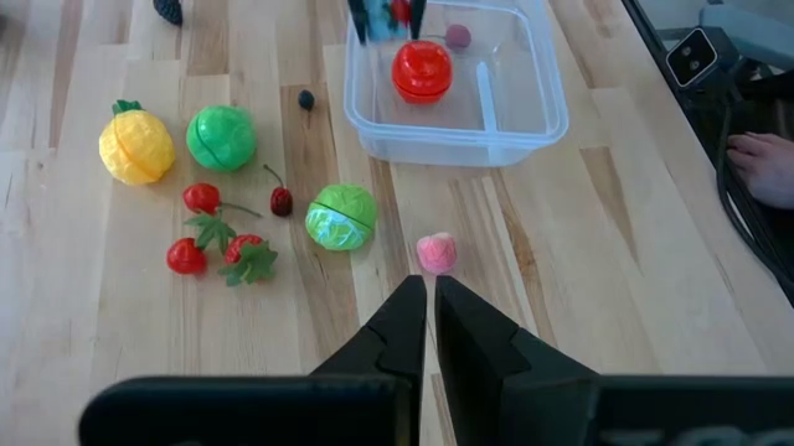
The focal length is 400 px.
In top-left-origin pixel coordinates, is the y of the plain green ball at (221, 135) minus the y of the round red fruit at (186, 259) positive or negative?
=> negative
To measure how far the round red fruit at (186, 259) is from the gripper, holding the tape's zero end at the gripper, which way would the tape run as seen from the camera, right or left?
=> left
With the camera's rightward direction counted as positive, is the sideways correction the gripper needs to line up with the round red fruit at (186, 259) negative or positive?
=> negative
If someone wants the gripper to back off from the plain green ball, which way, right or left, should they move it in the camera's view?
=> right
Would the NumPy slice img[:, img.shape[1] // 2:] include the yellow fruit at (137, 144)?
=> no
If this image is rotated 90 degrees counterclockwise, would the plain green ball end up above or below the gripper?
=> below
